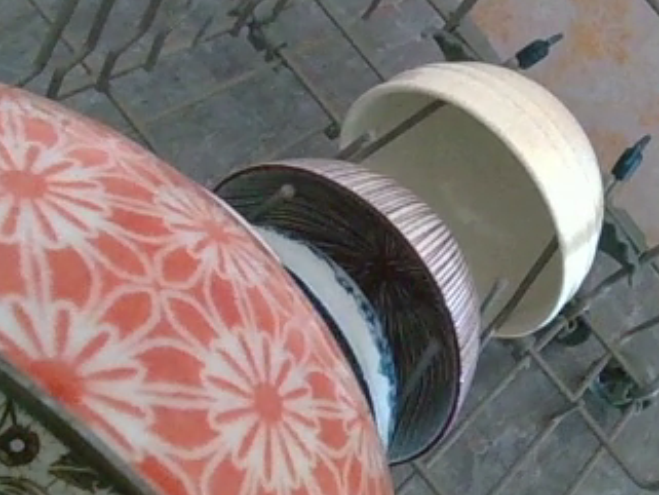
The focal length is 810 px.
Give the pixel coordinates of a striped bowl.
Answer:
(413, 268)

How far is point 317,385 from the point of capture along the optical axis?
0.078 metres

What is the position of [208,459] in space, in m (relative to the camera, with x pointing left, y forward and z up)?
(0.009, 0.061, -0.016)

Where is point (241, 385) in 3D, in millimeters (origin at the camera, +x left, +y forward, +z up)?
(7, 68, -12)

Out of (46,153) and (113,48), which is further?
(113,48)

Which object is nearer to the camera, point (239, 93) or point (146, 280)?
point (146, 280)

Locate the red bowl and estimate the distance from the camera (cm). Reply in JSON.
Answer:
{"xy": [118, 321], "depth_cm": 6.2}

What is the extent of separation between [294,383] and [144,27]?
367 mm

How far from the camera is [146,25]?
0.411 meters

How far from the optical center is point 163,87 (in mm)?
403

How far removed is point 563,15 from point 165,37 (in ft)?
0.937

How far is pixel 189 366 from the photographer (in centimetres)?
6.5

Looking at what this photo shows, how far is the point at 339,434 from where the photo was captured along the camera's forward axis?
7.8 cm

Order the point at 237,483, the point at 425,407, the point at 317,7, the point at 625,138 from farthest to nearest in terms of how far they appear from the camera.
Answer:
1. the point at 625,138
2. the point at 317,7
3. the point at 425,407
4. the point at 237,483

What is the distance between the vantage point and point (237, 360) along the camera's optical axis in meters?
0.070

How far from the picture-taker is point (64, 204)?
0.223 ft

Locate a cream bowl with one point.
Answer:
(516,175)

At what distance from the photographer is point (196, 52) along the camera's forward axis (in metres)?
0.423
